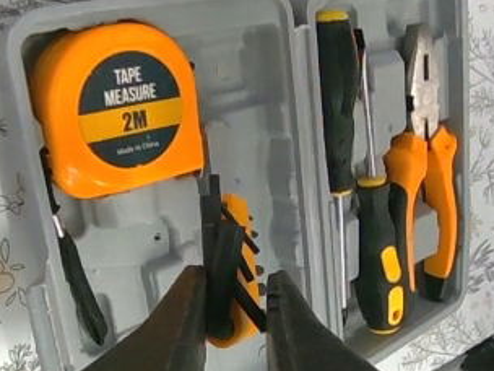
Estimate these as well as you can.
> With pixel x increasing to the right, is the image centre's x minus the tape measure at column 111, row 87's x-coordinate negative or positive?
Positive
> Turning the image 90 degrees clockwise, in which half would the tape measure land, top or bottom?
Top
